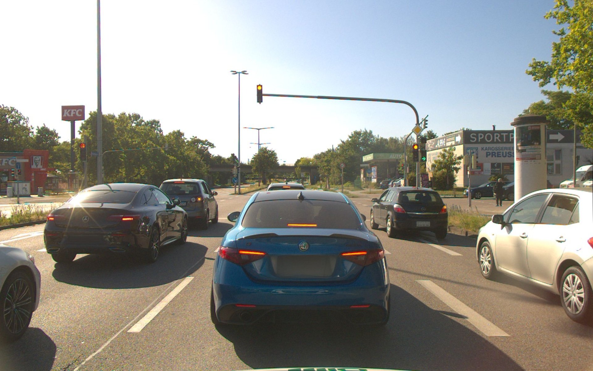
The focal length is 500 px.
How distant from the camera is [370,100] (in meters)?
24.8

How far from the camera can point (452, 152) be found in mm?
53845

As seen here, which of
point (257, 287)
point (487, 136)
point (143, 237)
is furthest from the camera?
point (487, 136)

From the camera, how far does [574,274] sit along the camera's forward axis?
5.92 m

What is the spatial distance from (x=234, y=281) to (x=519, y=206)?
17.0 ft

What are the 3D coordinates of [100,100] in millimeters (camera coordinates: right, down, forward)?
(-10289, -3973, 25537)

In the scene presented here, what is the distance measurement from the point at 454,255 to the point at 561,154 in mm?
51960

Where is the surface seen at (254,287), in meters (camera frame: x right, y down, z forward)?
(-0.44, 0.93, 4.67)

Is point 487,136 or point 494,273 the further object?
point 487,136

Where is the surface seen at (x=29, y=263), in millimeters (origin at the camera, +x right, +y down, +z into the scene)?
(-2666, 754, 4896)

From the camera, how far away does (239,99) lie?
6137cm

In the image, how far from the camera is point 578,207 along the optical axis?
260 inches

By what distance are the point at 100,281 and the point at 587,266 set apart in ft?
22.1

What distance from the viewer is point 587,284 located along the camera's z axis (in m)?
5.65

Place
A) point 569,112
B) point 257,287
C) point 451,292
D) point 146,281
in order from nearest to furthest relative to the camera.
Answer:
point 257,287, point 451,292, point 146,281, point 569,112

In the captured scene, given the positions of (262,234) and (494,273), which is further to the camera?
(494,273)

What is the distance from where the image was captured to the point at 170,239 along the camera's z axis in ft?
35.7

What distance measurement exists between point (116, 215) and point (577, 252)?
6888 mm

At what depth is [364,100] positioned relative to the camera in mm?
24796

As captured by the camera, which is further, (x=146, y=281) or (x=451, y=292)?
(x=146, y=281)

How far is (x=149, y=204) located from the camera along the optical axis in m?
9.63

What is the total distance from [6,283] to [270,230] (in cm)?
243

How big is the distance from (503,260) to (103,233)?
21.6ft
